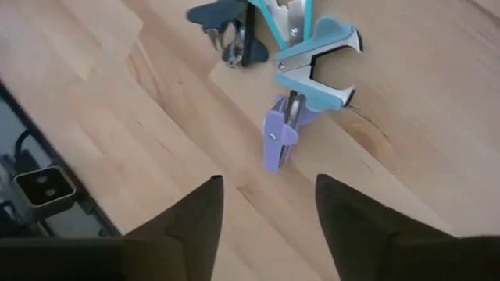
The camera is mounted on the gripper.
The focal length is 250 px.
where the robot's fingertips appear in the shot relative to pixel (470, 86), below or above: below
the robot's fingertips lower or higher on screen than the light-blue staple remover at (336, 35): lower
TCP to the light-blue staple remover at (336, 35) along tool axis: 53 millimeters
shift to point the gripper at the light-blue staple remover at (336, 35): 37 millimeters to the right / 62 millimeters up
